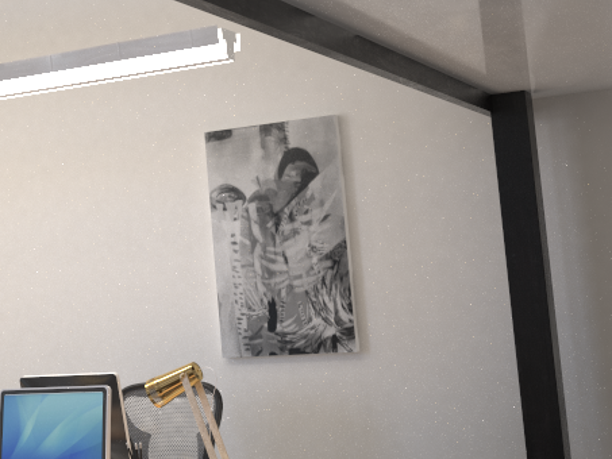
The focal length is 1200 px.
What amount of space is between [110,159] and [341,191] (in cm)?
137

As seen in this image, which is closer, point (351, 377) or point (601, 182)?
point (601, 182)

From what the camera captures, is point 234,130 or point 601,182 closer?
point 601,182

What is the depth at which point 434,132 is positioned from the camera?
5902mm

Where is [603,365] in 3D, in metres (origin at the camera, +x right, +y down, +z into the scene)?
(1.33, 0.61, 5.63)

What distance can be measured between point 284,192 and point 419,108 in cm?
80

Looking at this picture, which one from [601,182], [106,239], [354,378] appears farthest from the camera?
[106,239]

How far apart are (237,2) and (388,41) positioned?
1106 mm

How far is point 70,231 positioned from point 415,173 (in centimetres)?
200

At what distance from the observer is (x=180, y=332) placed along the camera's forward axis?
21.0 feet

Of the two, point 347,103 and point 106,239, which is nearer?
point 347,103

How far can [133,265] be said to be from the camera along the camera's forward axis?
6503 mm

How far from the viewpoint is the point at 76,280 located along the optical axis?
21.8ft

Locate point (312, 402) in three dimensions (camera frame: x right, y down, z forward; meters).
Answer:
(0.03, 0.87, 6.13)

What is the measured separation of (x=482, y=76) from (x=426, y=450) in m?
2.00

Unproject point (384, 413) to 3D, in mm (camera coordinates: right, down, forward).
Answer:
(376, 898, 6000)

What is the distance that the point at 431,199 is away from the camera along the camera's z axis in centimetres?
591

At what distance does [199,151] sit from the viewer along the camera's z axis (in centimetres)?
636

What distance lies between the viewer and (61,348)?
6.67 metres

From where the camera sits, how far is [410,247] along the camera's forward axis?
595cm

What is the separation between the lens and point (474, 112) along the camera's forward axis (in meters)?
5.83

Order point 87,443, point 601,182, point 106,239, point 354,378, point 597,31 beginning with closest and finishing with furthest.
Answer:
point 597,31, point 87,443, point 601,182, point 354,378, point 106,239

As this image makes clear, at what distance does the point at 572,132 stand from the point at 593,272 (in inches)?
25.4
